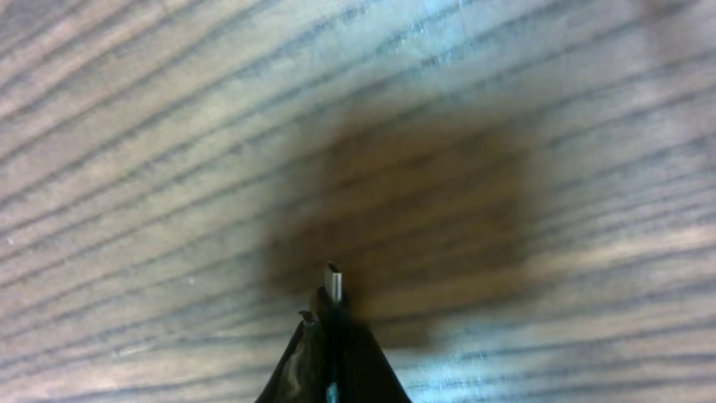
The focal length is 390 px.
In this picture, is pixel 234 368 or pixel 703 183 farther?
pixel 234 368

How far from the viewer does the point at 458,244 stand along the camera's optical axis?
0.095m

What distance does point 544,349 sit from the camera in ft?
0.323

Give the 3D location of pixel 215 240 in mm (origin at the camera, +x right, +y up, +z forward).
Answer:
(-39, -10, 103)

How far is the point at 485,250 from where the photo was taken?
3.73 inches

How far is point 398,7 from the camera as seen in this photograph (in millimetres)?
87

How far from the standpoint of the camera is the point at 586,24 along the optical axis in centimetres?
8.4

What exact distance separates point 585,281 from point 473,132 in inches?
1.79

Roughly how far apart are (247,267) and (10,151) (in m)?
0.076

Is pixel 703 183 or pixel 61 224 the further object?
pixel 61 224

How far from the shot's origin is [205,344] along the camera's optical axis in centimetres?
10.9

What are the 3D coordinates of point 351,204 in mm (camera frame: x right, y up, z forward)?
(-2, -1, 96)

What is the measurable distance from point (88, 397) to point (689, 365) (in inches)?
6.66

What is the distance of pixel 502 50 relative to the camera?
0.283 feet

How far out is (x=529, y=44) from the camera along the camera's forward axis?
0.085 metres

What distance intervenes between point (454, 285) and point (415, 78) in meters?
0.051

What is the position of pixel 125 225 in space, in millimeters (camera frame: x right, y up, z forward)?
(-65, -7, 105)

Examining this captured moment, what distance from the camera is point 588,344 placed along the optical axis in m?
0.097

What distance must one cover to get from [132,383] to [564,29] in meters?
0.151
